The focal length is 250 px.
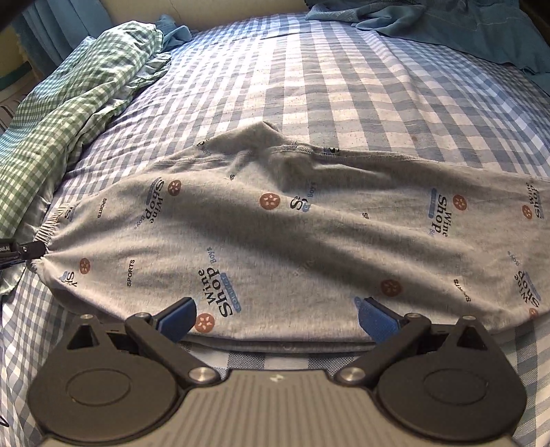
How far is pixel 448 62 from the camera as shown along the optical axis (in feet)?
1.221

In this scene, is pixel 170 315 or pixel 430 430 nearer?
pixel 430 430

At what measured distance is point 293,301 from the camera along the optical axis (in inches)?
7.45

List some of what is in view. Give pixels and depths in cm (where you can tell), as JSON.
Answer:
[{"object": "blue checked bed sheet", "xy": [343, 86], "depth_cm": 33.5}, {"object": "blue cloth", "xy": [447, 27]}]

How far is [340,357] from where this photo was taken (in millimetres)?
165

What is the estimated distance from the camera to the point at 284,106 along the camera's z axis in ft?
1.076

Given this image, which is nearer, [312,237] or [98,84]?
[312,237]

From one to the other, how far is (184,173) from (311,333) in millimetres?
192

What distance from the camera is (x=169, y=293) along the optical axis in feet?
0.681

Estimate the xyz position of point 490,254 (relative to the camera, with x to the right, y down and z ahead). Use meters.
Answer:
(0.196, 0.015, 0.173)

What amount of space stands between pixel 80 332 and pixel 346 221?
0.180m

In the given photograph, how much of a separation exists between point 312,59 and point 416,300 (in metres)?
0.470

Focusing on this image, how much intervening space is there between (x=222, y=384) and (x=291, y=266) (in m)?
0.150

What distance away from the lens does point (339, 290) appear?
0.610ft

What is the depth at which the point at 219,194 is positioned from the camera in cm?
21.4

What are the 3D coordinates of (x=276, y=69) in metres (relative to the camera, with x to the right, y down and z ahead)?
(-0.002, -0.318, 0.404)

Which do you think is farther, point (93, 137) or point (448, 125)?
point (93, 137)

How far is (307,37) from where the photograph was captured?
1.638ft
